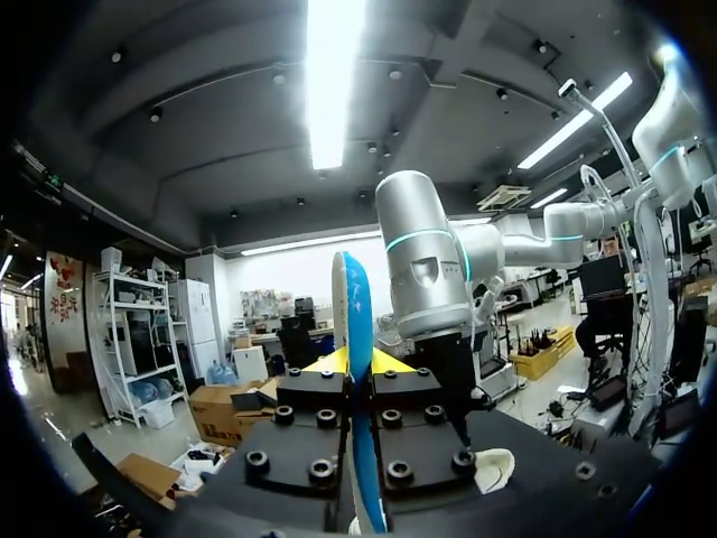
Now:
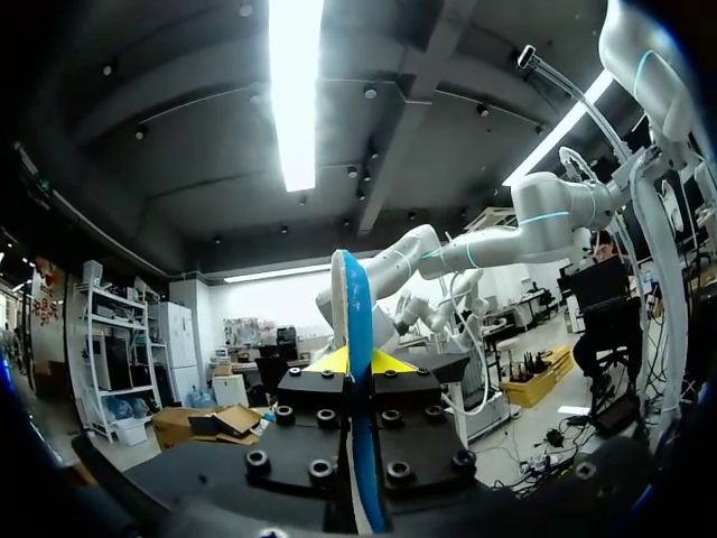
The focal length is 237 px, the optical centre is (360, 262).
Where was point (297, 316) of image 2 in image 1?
[314, 286]
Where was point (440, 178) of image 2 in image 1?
[457, 155]
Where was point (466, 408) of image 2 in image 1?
[482, 376]
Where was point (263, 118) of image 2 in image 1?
[286, 96]
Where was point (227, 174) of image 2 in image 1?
[246, 150]
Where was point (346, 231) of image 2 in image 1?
[362, 203]
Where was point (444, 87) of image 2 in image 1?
[468, 73]
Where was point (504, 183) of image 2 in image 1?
[520, 165]
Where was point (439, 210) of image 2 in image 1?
[453, 183]
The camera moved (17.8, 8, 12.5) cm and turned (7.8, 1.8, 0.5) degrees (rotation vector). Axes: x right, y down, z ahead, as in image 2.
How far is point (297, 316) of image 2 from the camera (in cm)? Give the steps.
In image 1: (314, 286)
Lens distortion: small
Corrected for the turn = (314, 286) rotated by (-7.8, -1.8, -0.5) degrees = (305, 320)
Parallax in x = 305 - 297 = 8 px, too small to triangulate
Estimated depth: about 467.4 cm
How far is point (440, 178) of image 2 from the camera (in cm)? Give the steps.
In image 1: (457, 155)
Lens distortion: too large to triangulate
Estimated depth: about 400.9 cm
